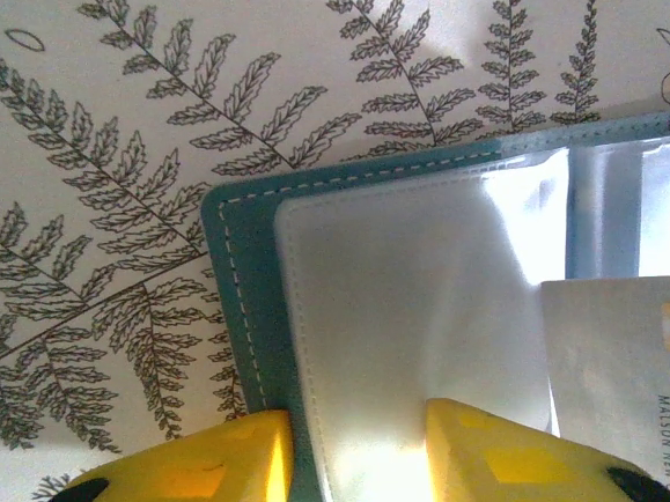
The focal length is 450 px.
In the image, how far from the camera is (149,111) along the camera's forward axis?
0.08m

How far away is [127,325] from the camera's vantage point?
0.272 ft

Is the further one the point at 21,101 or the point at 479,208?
the point at 479,208

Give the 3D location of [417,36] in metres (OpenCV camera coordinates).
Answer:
(0.016, -0.040, 0.085)

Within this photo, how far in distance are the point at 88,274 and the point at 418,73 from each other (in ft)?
0.23

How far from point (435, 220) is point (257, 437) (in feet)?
0.17

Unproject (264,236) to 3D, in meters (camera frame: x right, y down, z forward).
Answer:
(-0.013, -0.003, 0.083)

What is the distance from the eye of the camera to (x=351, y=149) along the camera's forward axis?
8.6 cm

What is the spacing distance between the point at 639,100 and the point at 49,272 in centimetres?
12.6

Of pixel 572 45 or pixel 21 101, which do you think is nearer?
pixel 21 101

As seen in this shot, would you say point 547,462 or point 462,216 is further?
point 462,216

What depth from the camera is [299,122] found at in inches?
3.27

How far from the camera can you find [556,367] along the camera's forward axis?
99 mm

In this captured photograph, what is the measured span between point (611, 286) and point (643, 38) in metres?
0.06

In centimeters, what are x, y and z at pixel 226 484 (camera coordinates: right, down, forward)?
(-1.5, 3.3, 6.3)

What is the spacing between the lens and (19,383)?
0.08 m

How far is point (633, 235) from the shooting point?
0.10m

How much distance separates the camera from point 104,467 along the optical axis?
0.07 metres

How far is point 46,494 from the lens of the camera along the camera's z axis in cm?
8.6
